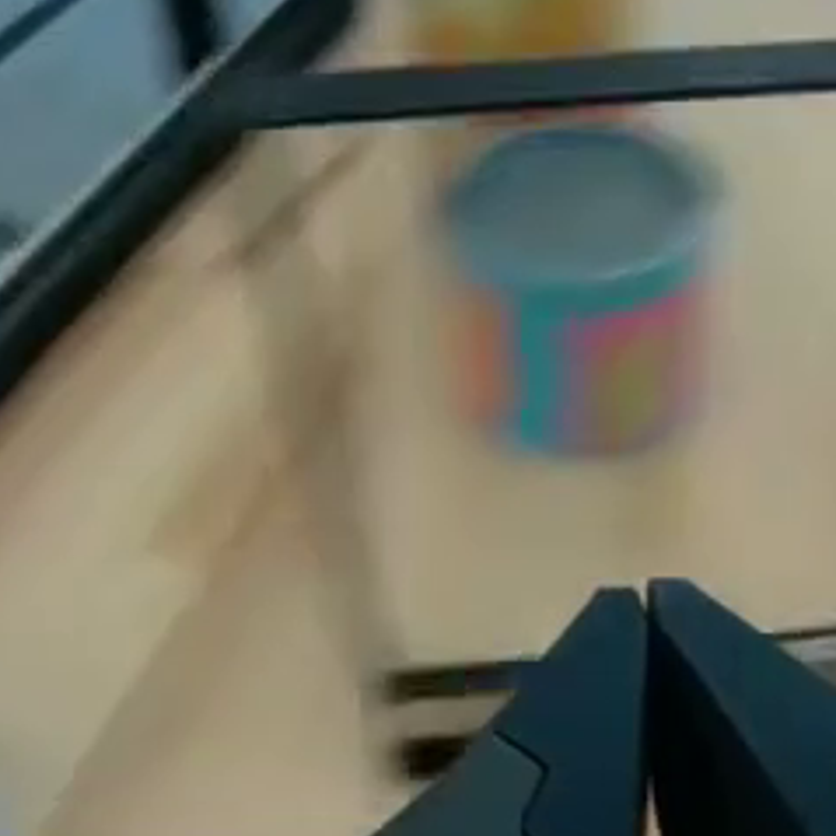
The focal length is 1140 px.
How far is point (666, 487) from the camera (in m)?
0.276
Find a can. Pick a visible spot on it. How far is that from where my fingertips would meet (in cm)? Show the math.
Where the fingertips would meet: at (637, 632), depth ≈ 11.0 cm
Can: at (578, 201), depth ≈ 27.2 cm
Forward = object depth - fingertip depth = 27.2 - 11.0 = 16.2 cm
Right of the fingertips ≈ 0.1 cm
Down from the fingertips ≈ -7.5 cm
Distance = sqrt(forward^2 + right^2 + down^2) = sqrt(16.2^2 + 0.1^2 + (-7.5)^2) = 17.9 cm
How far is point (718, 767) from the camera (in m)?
0.078
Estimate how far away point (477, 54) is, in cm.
29.0
